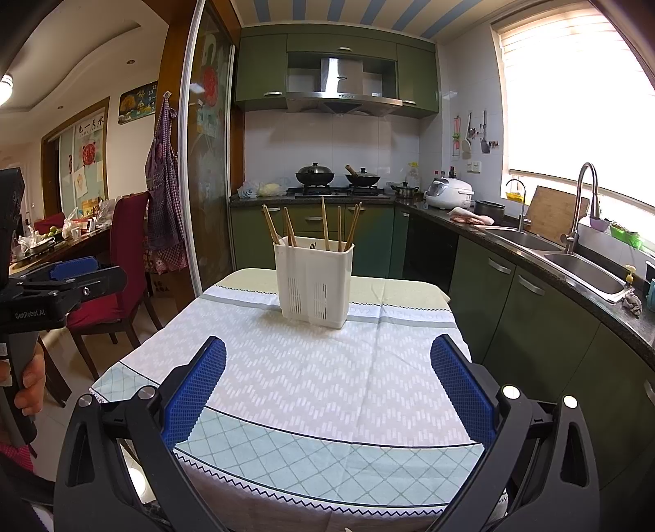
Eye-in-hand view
Depth reading at the point at column 451, row 414? Answer in meters. Number only.
0.275

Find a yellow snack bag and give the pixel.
yellow snack bag not visible

Camera distance of the patterned tablecloth at column 310, row 380? Answer in meters. Number only.
0.353

